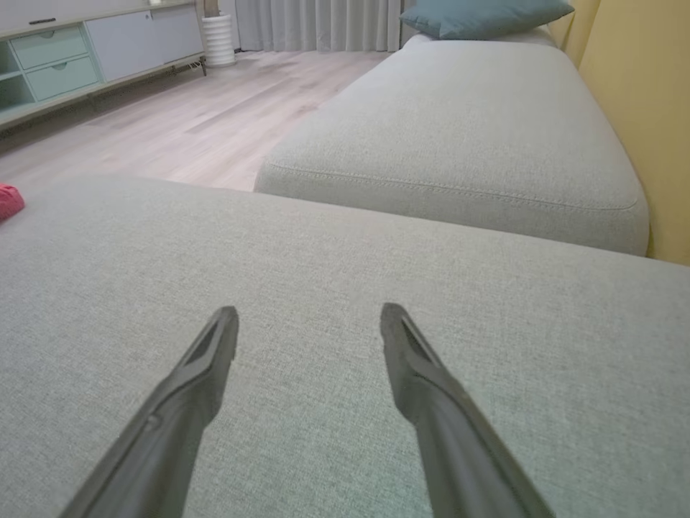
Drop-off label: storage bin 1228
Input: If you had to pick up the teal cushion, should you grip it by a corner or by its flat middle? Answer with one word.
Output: Corner
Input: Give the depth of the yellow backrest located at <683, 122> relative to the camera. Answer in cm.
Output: 48.7 cm
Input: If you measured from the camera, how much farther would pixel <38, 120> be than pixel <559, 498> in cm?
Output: 188.7 cm
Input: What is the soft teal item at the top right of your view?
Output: A cushion
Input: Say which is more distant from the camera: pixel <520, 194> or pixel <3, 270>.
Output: pixel <520, 194>
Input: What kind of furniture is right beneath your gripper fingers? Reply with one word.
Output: Sofa
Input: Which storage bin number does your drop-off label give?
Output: The label gives storage bin number 1228.
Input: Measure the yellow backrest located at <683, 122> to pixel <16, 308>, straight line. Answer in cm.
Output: 75.3 cm
